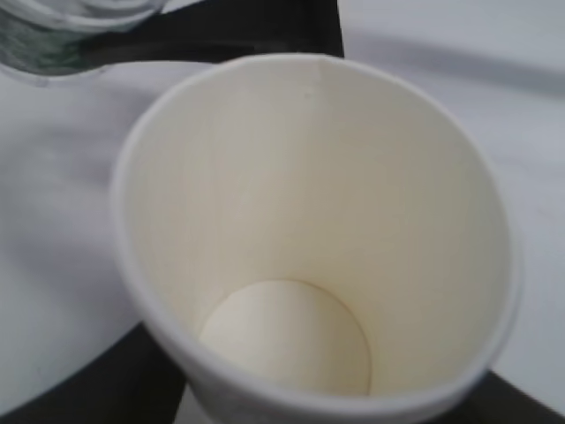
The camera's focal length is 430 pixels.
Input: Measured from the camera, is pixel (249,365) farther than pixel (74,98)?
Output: no
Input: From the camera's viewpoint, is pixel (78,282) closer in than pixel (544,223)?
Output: yes
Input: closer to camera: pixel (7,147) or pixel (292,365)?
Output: Pixel (292,365) sits closer.
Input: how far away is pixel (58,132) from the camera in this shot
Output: Roughly 0.260 m from the viewpoint.
